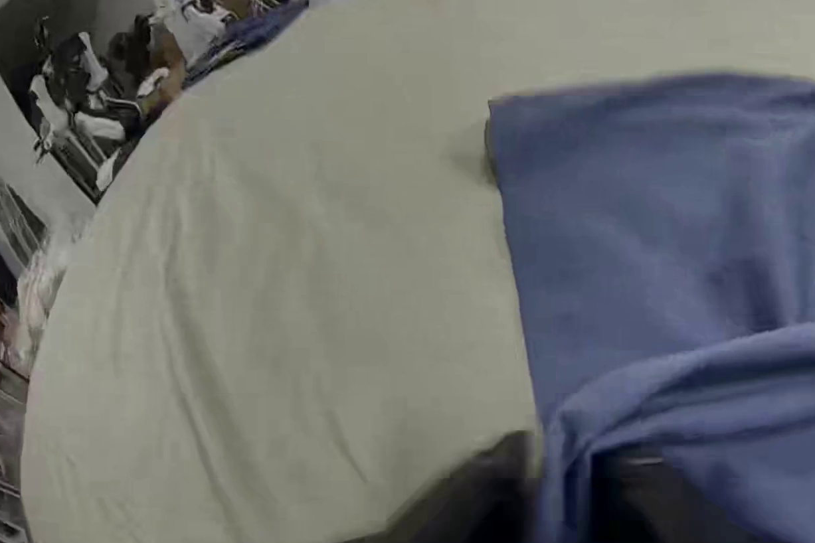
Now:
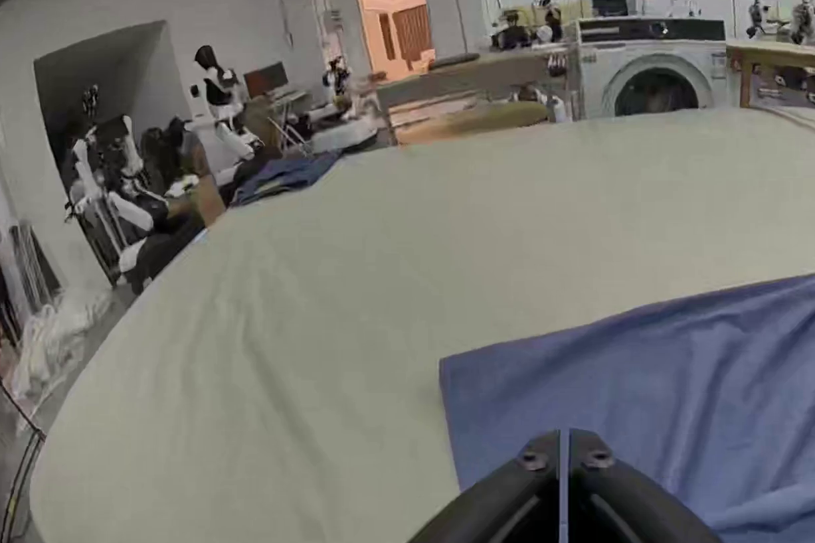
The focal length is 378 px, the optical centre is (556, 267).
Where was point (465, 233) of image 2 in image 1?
[469, 74]
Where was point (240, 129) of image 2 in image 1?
[209, 7]
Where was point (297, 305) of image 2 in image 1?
[232, 209]
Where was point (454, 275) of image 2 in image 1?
[455, 140]
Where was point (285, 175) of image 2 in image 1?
[241, 36]
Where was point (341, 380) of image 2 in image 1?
[284, 342]
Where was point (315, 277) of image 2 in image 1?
[257, 163]
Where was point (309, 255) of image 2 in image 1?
[254, 132]
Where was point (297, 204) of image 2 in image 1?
[251, 68]
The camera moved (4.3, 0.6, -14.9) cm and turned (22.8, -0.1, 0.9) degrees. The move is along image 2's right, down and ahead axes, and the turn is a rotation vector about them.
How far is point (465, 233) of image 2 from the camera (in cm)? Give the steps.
Same point in image 1: (469, 74)
Lens distortion: too large to triangulate
Depth by eye ≈ 48.4 cm
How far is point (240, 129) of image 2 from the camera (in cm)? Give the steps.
Same point in image 1: (209, 7)
Lens distortion: too large to triangulate
Depth by eye ≈ 246.6 cm
